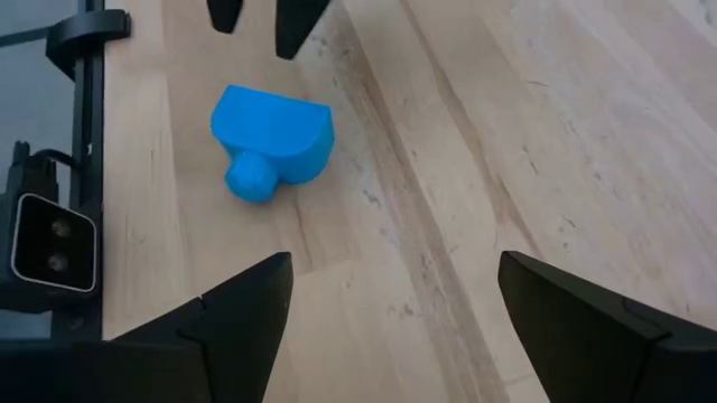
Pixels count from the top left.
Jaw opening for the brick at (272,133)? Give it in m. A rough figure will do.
0.06 metres wide.
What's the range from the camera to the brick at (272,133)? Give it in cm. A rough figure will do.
19 centimetres, roughly.
